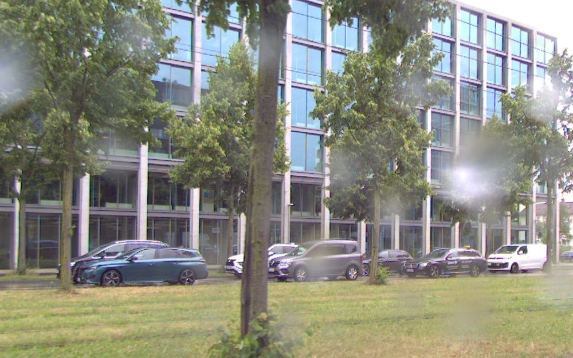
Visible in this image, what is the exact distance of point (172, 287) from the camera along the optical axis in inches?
641

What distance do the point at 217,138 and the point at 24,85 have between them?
16.4 m

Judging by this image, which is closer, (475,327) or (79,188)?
(475,327)

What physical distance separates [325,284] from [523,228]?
50386 millimetres

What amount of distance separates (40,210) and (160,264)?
68.4ft

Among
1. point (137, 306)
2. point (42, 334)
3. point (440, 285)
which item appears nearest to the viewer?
point (42, 334)

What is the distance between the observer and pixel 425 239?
170ft

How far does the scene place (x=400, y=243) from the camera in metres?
52.8

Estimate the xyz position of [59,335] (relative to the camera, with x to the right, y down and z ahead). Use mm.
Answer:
(-3235, 2157, 8106)

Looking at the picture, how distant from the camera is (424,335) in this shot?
25.6 feet

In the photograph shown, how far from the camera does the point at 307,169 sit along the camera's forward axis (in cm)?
4627

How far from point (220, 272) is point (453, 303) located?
17.8 metres

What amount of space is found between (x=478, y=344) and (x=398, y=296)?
640cm

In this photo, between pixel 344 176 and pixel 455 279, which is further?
pixel 344 176

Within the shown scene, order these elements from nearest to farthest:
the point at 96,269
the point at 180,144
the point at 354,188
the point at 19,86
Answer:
the point at 19,86 → the point at 96,269 → the point at 180,144 → the point at 354,188

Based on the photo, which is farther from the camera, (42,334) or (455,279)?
(455,279)

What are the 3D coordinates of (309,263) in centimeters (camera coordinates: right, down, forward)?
(102, 351, 2415)

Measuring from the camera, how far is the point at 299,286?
56.6ft

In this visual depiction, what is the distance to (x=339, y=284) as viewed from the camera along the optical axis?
702 inches

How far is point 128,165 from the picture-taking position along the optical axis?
1577 inches

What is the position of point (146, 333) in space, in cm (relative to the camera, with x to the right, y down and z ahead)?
(-206, 219, 829)

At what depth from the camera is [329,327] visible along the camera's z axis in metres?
8.62

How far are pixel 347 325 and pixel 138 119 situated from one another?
30.8 feet
